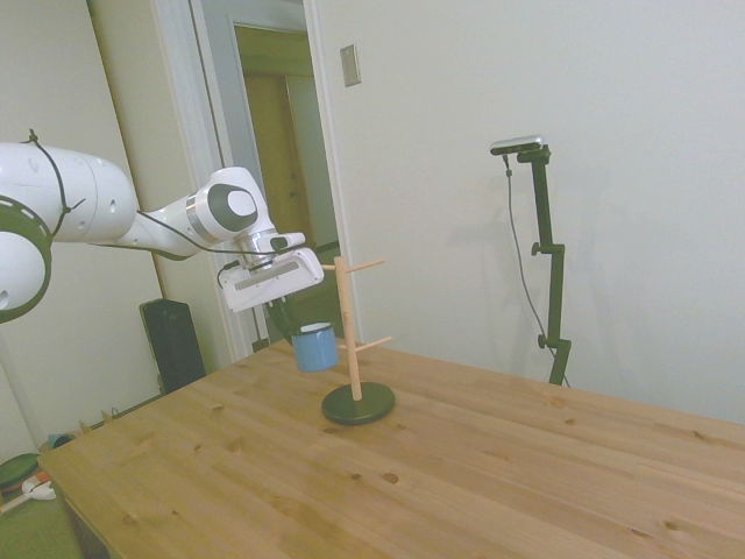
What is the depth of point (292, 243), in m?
0.83
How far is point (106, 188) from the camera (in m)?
0.54
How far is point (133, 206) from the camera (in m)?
0.58
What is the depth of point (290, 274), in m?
0.85
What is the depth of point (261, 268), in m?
0.85
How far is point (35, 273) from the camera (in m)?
0.42
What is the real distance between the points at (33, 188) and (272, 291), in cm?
44.2
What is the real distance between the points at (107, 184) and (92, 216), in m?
0.04
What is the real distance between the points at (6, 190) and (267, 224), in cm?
43.2
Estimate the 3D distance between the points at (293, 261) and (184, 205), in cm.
20.8
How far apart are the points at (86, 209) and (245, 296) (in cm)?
38.5
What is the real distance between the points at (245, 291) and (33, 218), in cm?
44.6
